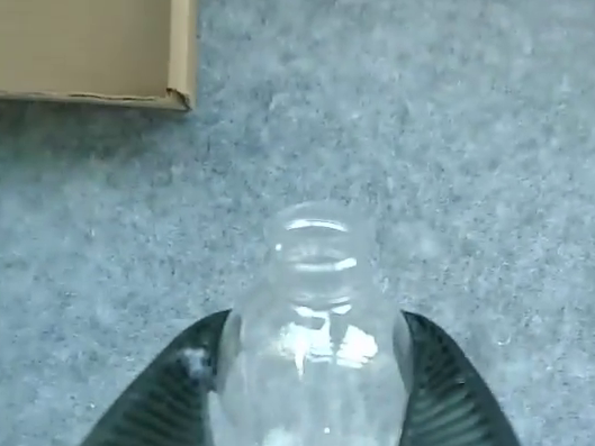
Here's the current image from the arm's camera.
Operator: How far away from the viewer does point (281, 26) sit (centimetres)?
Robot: Around 21.3 centimetres
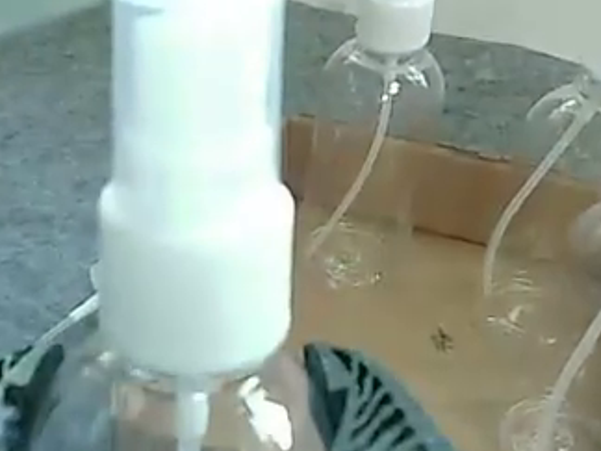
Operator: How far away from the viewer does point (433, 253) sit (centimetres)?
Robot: Around 34.2 centimetres
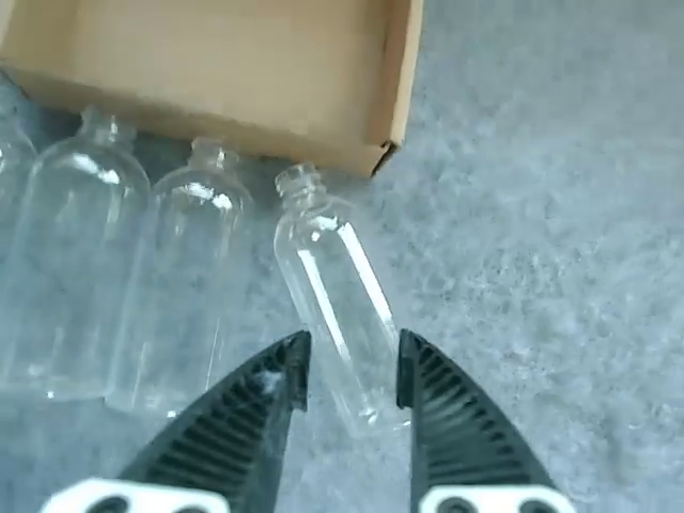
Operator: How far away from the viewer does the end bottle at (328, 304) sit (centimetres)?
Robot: Around 21.3 centimetres
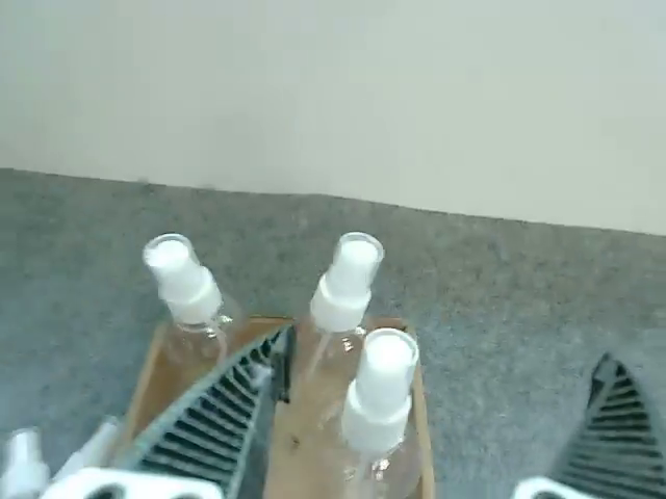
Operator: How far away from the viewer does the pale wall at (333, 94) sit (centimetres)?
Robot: Around 35.1 centimetres
